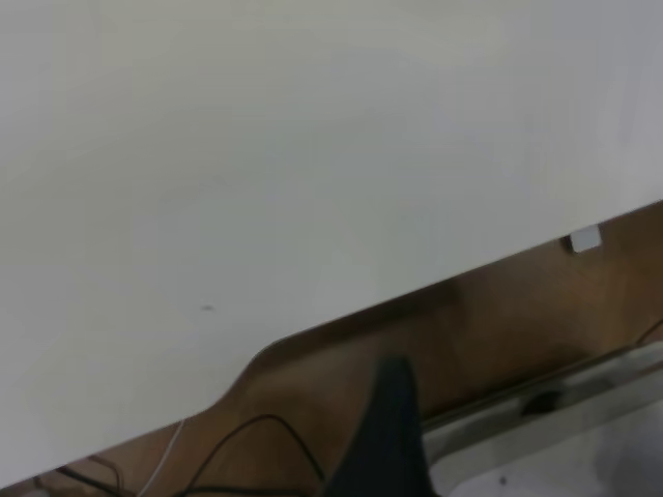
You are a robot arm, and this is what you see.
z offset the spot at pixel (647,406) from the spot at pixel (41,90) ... 50.0 cm
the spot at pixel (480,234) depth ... 42.4 cm
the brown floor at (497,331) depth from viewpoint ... 143.9 cm
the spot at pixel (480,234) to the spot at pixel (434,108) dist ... 9.7 cm
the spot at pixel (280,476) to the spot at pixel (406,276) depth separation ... 89.2 cm
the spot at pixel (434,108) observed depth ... 44.8 cm
